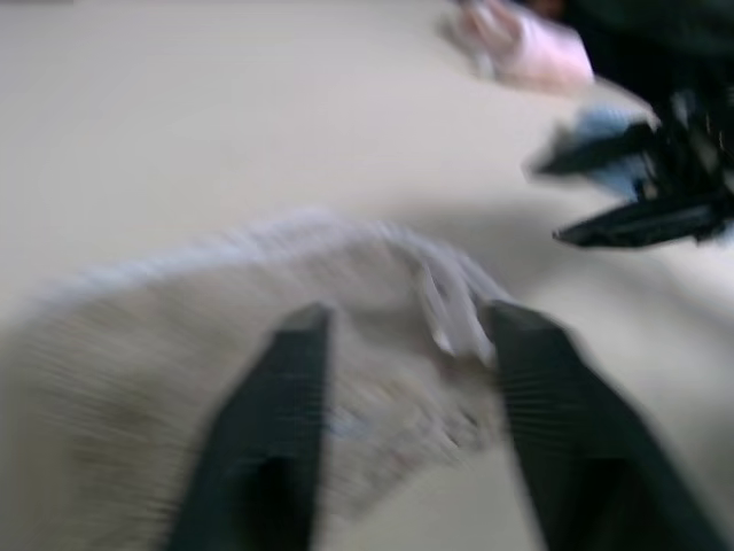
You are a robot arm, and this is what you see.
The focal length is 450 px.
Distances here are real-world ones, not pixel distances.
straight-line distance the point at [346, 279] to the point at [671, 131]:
18 cm
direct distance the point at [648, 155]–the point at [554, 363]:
21 cm
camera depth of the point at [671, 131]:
23 cm
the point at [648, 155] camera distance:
23 cm
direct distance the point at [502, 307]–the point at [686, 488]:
5 cm
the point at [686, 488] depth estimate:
6 cm
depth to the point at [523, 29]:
51 cm
